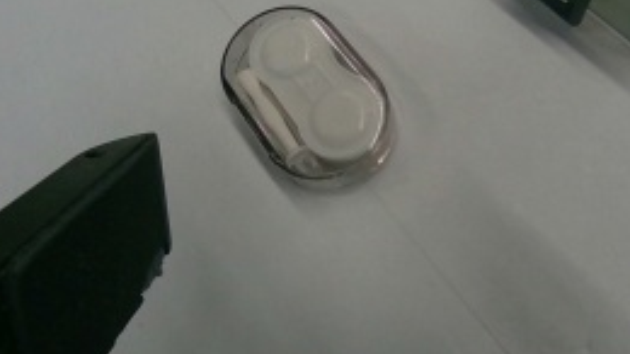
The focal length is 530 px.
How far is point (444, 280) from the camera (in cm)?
15.3
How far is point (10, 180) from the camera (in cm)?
18.9
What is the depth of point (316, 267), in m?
0.160
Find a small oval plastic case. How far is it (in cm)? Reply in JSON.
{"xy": [306, 93], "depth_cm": 16.2}
